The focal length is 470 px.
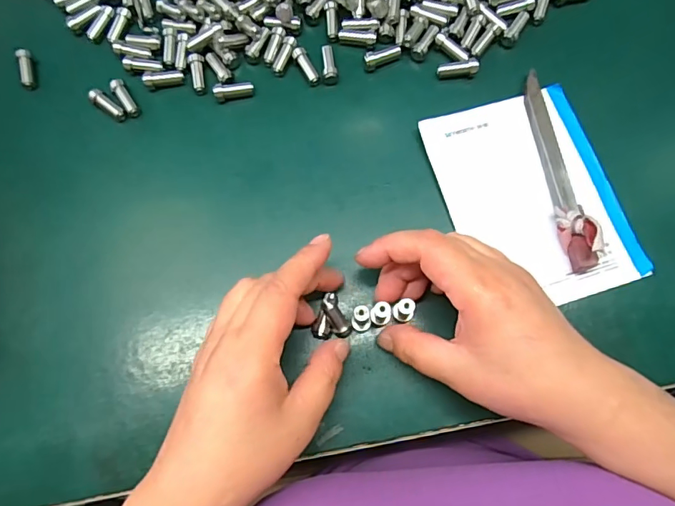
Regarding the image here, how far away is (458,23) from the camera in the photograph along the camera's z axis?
330mm

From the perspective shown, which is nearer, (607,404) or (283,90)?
(607,404)

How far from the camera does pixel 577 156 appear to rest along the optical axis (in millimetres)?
312

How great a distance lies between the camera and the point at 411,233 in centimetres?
24.3

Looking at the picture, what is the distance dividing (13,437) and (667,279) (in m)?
0.400

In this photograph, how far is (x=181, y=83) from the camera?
328 mm

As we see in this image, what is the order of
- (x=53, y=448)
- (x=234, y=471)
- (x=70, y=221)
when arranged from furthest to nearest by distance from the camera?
(x=70, y=221) → (x=53, y=448) → (x=234, y=471)

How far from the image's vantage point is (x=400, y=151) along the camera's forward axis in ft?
1.021

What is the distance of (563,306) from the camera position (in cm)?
28.6

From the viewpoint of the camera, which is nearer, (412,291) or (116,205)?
(412,291)

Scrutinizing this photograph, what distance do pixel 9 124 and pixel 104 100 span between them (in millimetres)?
68

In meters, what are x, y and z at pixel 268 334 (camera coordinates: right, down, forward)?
(-0.033, 0.038, 0.223)

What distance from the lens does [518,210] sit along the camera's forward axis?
0.303 metres

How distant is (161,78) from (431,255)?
0.225m

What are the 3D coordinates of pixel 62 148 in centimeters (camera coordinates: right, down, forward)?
(-18.6, -7.1, 31.9)

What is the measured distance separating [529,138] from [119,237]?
0.910 ft

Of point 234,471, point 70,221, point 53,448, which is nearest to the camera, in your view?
point 234,471

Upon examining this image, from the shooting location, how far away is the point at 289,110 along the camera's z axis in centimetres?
32.7

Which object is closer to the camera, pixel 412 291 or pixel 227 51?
pixel 412 291

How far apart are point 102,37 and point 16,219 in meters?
0.142

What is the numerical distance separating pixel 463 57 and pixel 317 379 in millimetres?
235

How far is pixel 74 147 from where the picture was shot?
31.9 cm

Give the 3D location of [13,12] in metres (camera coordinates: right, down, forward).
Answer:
(-0.243, -0.180, 0.354)
